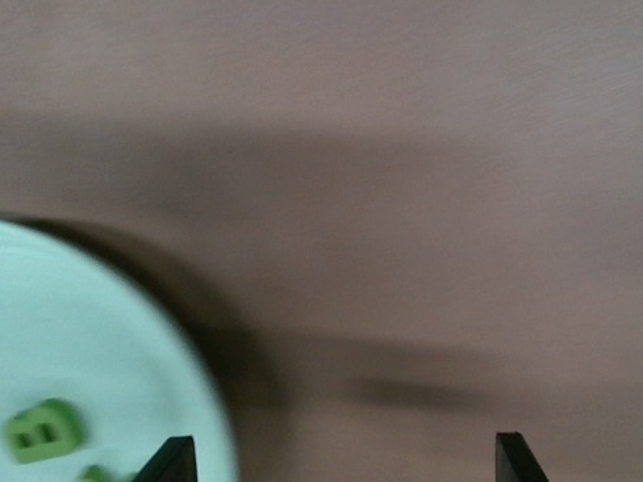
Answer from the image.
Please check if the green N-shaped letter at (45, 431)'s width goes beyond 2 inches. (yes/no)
no
